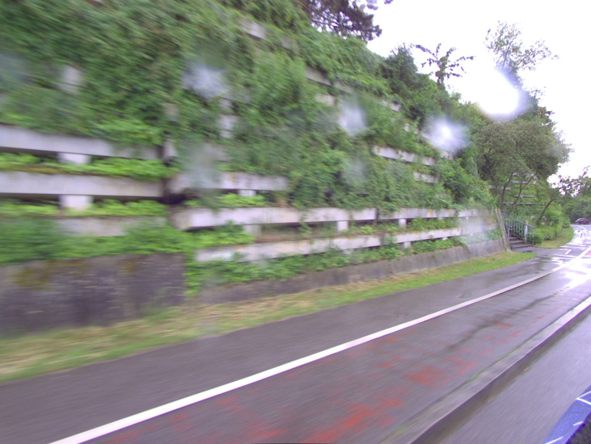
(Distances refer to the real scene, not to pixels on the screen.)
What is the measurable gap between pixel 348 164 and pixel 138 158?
4068mm

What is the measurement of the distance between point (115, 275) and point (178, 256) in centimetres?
84

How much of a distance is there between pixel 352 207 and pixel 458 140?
10.1m

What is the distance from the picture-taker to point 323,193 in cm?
800

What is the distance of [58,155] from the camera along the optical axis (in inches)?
203

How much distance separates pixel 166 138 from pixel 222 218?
62.3 inches

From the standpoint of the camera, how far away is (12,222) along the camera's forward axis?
4.20 m

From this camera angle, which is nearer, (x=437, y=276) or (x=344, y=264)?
(x=344, y=264)

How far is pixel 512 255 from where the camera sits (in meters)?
13.7

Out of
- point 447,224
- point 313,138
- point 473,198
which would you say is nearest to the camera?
point 313,138

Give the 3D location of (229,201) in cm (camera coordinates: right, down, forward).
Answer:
(-107, -33, 601)

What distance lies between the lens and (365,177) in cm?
851

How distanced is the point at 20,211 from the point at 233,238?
2.85 meters

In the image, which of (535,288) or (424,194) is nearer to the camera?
(535,288)

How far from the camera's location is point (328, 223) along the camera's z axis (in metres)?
7.77

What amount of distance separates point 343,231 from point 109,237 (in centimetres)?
459

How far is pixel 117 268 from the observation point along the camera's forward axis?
4642 mm

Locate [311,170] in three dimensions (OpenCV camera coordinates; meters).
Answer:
(0.31, -0.96, 7.09)

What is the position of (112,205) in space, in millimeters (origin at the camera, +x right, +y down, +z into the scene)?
(-2701, -230, 5416)

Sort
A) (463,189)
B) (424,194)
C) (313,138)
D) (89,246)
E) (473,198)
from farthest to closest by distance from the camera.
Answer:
(473,198) → (463,189) → (424,194) → (313,138) → (89,246)

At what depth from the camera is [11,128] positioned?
4.77m

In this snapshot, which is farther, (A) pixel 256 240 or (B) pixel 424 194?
(B) pixel 424 194

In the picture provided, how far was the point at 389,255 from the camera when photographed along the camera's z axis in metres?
8.60
